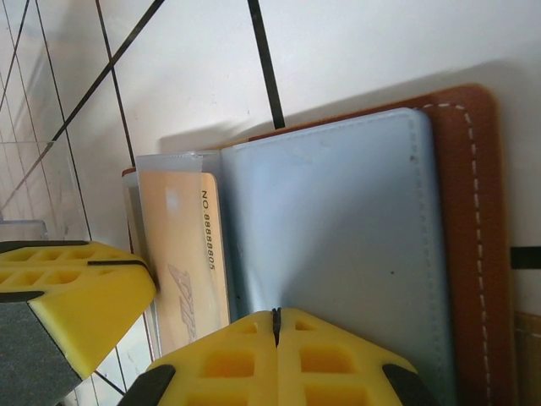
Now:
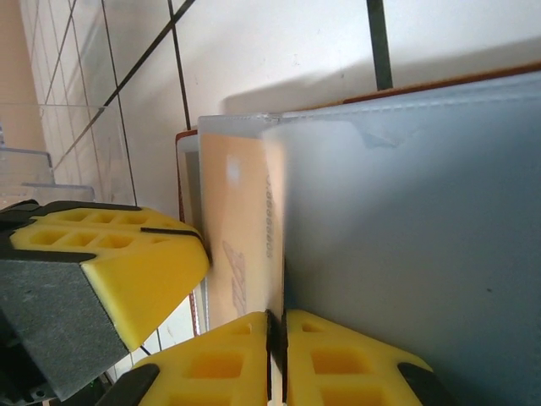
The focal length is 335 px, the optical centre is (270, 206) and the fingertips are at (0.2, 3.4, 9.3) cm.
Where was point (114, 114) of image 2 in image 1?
[63, 148]
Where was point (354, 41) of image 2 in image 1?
[255, 94]
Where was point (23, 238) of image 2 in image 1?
out of view
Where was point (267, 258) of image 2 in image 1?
[210, 270]
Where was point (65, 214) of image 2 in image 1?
[10, 255]
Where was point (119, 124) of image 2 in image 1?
[68, 157]
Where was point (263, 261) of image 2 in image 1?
[207, 274]
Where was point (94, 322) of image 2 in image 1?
[44, 356]
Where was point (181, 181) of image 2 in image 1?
[128, 213]
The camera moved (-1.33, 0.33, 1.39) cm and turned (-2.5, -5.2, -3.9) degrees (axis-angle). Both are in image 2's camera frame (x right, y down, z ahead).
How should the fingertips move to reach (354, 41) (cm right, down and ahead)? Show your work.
Same point in image 1: (255, 94)
Lens distortion: small
Corrected for the turn = (255, 94) rotated by (2.5, 5.2, 3.9) degrees = (294, 78)
Parallax in x = 294 − 354 = -60 px
Pixels from centre = 294 − 270 = 24 px
Depth = (focal length × move right − pixels from centre × move ahead) / parallax = (335 × (-1.33) − 24 × 1.39) / (-60) = (-445.55 − 33.36) / (-60) = -478.91 / (-60) = 8.0 cm
Right of the camera = (x − centre x) × depth / focal length = (354 − 270) × 8.0 / 335 = 2.0 cm
Down from the camera = (y − centre y) × depth / focal length = (41 − 206) × 8.0 / 335 = -3.9 cm
Offset = (right, down, depth) − fingertips = (2.0, -3.9, 8.0) − (0.2, 3.4, 9.3) = (1.8, -7.3, -1.3) cm
Between the fingers? no
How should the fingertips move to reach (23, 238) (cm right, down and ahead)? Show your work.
Same point in image 1: out of view, so can't triangulate
Depth ≈ 11.0 cm
Right of the camera = (x − centre x) × depth / focal length = (23 − 270) × 11.0 / 335 = -8.1 cm
Down from the camera = (y − centre y) × depth / focal length = (238 − 206) × 11.0 / 335 = 1.1 cm
Offset = (right, down, depth) − fingertips = (-8.1, 1.1, 11.0) − (0.2, 3.4, 9.3) = (-8.3, -2.3, 1.7) cm
Between the fingers? no
